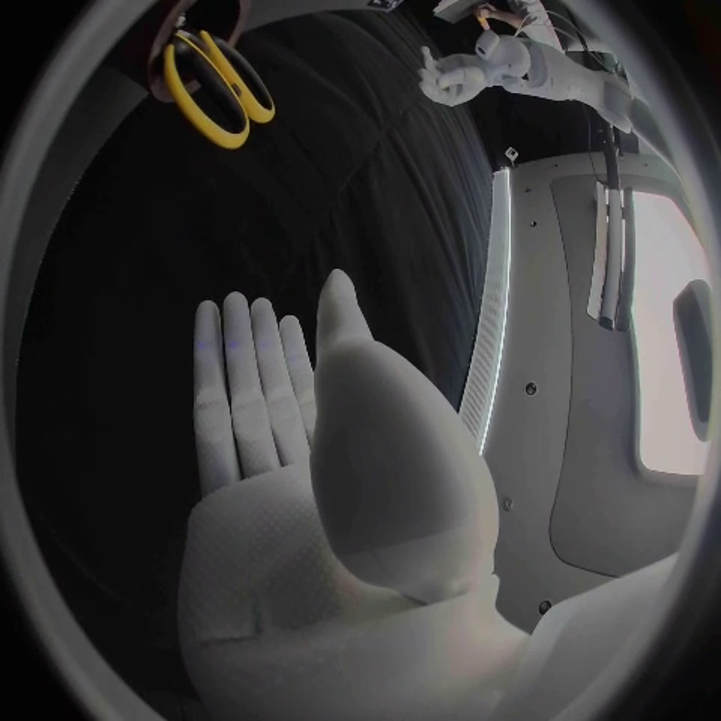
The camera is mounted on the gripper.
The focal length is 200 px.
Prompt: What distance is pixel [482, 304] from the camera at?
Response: About 60.1 inches

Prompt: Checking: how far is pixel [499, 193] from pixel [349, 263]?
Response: About 100.6 inches

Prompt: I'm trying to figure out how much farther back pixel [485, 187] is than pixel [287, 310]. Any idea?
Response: About 44.1 inches

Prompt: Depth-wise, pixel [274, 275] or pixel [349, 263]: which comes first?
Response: Pixel [274, 275]

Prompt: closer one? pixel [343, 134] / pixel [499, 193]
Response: Pixel [343, 134]

